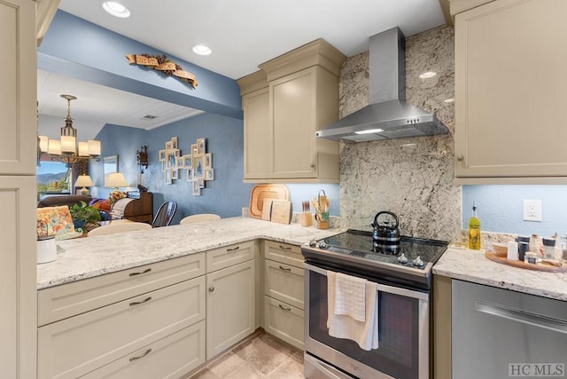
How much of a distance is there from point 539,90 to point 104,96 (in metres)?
4.77

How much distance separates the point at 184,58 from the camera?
90.1 inches

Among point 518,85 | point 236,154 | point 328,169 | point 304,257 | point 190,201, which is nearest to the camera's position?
point 518,85

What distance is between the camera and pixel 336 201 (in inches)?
98.0

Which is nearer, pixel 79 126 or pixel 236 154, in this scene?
pixel 236 154

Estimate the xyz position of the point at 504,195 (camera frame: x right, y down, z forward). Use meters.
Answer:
(1.40, 0.04, 1.66)

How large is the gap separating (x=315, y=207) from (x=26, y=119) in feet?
6.62

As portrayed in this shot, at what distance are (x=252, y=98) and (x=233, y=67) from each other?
37 centimetres

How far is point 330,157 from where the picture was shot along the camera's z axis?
236 cm

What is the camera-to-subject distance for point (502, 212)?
1.67 m

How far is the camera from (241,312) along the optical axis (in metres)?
2.08

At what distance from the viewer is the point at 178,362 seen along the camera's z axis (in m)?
1.68

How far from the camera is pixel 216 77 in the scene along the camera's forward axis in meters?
2.64

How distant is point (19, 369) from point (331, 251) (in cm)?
156

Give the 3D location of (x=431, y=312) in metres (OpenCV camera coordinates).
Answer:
(0.79, 0.65, 1.39)

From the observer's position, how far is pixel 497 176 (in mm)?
1433

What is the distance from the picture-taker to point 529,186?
158cm

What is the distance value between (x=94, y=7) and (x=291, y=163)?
5.67ft

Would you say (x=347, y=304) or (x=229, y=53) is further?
(x=229, y=53)

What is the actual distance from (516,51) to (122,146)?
23.3 feet

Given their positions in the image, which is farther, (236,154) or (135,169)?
(135,169)

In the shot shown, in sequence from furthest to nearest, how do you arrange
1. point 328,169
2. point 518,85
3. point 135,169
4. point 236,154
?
point 135,169, point 236,154, point 328,169, point 518,85

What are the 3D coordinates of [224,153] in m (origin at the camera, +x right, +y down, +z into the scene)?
(-0.86, -0.53, 3.81)
